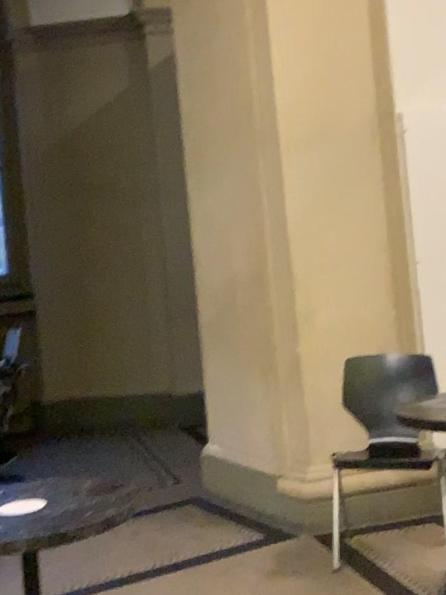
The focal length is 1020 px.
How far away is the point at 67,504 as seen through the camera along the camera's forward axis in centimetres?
294

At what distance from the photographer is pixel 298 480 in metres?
4.90

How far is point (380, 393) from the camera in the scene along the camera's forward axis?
182 inches

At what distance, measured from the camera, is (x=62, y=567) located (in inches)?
180

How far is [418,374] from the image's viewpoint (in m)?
4.65
